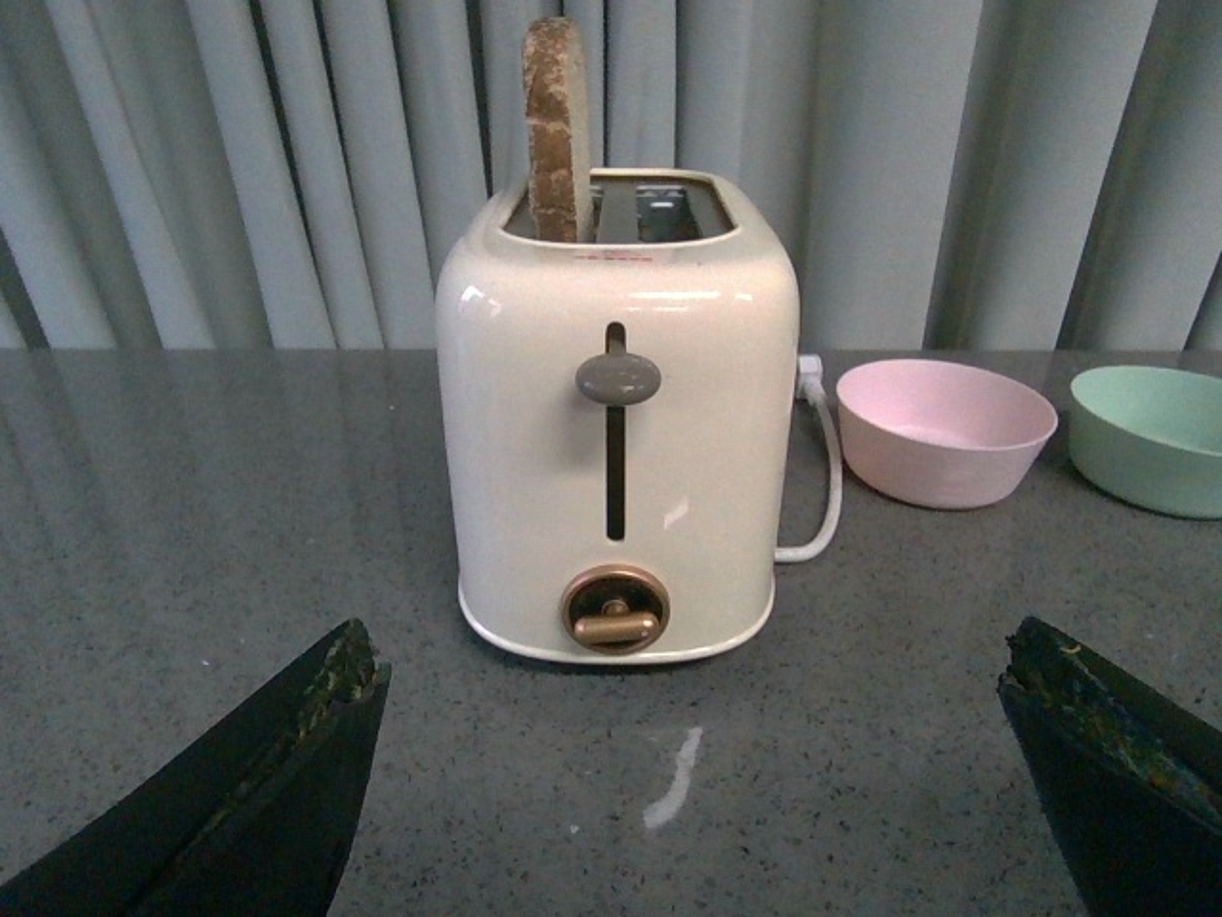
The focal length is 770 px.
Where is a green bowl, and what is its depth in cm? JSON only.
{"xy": [1173, 472], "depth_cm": 39.2}
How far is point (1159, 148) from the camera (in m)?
0.553
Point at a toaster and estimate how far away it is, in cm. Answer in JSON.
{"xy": [617, 367], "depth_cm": 21.5}
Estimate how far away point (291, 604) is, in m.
0.348
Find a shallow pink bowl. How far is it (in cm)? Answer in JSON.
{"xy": [961, 428], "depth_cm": 47.7}
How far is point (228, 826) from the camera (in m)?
0.067
